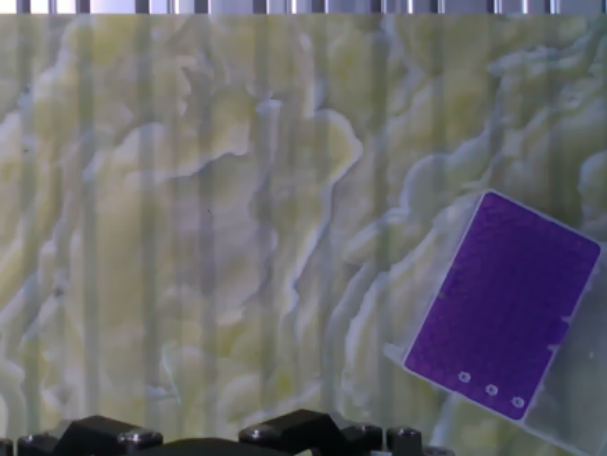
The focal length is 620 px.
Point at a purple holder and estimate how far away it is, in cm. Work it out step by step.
Location: (492, 331)
Edge pixels: (462, 394), (546, 218)
Apparent size = sqrt((546 - 462)**2 + (394 - 218)**2) = 195 px
Real size ~ 11.8 cm
Distance = focal length * real size / apparent size = 620 * 11.8 / 195 = 37.5 cm
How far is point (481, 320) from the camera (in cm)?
37.6
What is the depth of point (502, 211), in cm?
37.9
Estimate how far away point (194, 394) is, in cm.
42.6
